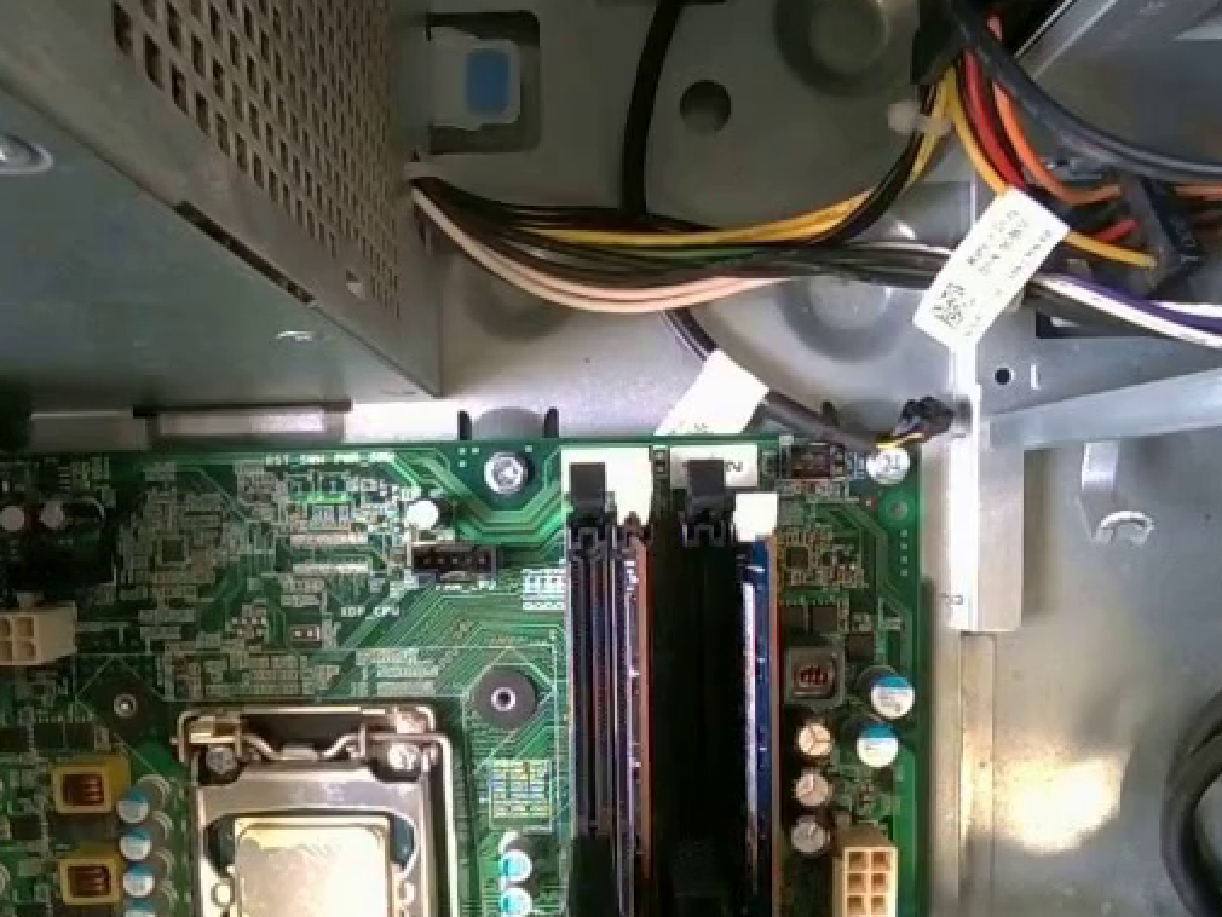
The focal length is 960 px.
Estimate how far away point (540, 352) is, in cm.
18.9
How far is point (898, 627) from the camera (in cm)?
18.4
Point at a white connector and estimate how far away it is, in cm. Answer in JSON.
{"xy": [867, 886], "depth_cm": 17.6}
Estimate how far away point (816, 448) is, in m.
0.179
